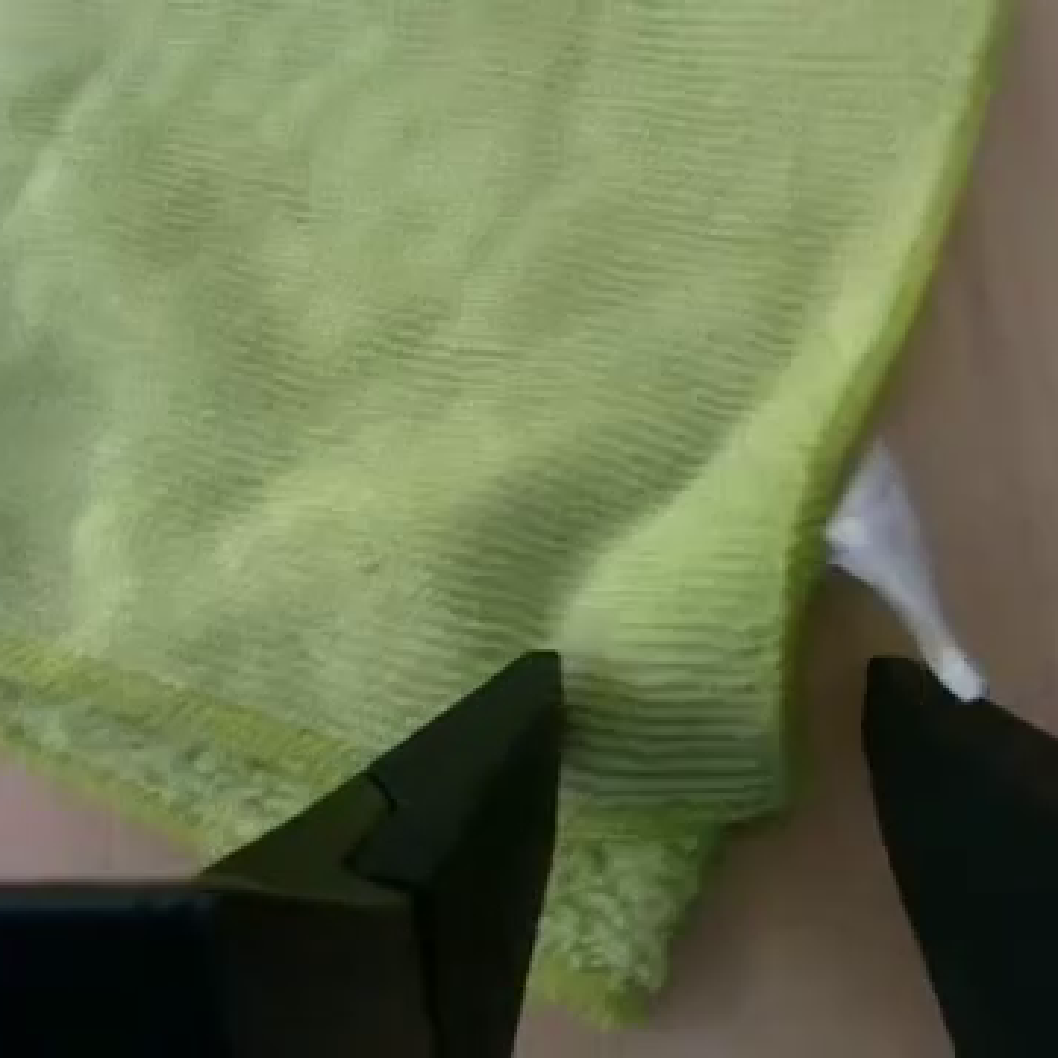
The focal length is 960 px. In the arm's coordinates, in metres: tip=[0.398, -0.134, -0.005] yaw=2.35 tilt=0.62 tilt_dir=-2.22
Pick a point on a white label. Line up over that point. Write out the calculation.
White label: pixel (894, 559)
Where the gripper would land: (733, 703)
Offset right in the image ~ 0.019 m
Offset up in the image ~ 0.016 m
Image right, in the arm's axes = (cos(yaw), sin(yaw)) = (cos(2.35), sin(2.35)) = (-0.703, 0.711)
Image up, in the arm's axes = (-sin(yaw), cos(yaw)) = (-0.711, -0.703)
Move = offset right * image right + offset up * image up = 0.019 * (-0.703, 0.711) + 0.016 * (-0.711, -0.703) = (-0.025, 0.002) m
Target = tip + move = (0.398, -0.134) + (-0.025, 0.002) = (0.373, -0.132) m
Distance to move = sqrt((-0.025)**2 + 0.002**2) = 0.025 m
Lined up before moving (within 0.02 m)? 0.025 >= 0.02, so no
